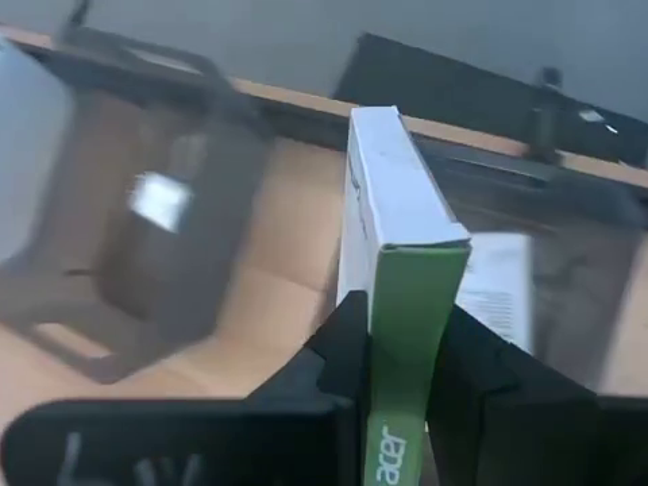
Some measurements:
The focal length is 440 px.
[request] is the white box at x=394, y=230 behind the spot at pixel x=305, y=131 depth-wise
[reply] no
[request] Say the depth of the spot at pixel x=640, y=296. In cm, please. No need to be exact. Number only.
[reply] 24
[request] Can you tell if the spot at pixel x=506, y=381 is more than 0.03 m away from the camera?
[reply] yes
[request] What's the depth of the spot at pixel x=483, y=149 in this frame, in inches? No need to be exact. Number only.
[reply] 10
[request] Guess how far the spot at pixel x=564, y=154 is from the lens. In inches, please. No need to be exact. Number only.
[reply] 10
